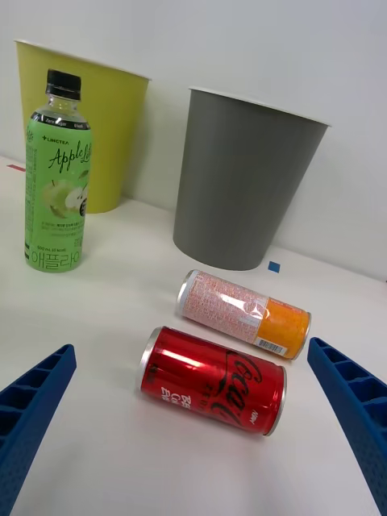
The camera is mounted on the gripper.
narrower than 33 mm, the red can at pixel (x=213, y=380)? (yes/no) no
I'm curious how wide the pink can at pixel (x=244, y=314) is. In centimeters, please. roughly 5.3 cm
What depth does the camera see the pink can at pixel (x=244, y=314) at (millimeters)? roughly 314 mm
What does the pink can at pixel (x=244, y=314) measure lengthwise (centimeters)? roughly 13.3 cm
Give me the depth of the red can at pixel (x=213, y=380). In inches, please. roughly 8.8 in
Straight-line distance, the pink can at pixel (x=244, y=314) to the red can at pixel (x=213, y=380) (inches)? roughly 4.1 in
